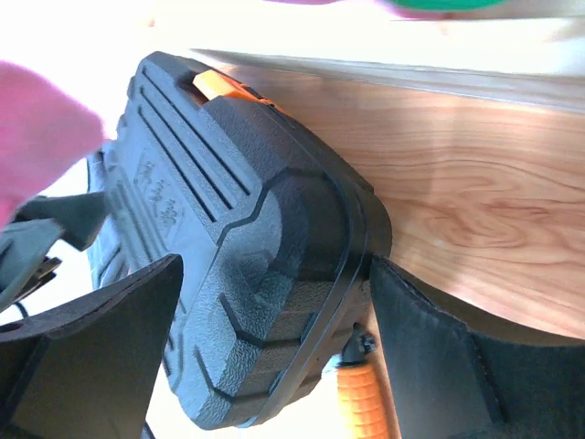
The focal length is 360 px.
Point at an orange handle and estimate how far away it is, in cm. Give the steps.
Location: (358, 390)
Edges: (340, 408), (381, 399)
Span in pixels = sqrt((381 - 340)**2 + (408 - 399)**2) = 42 px
Physical span ~ 2.3 cm
Distance = focal length * physical span / span in pixels = 360 * 2.3 / 42 = 19.7 cm
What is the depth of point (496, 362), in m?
0.059
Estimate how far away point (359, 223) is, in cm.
13.6
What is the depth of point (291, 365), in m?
0.145
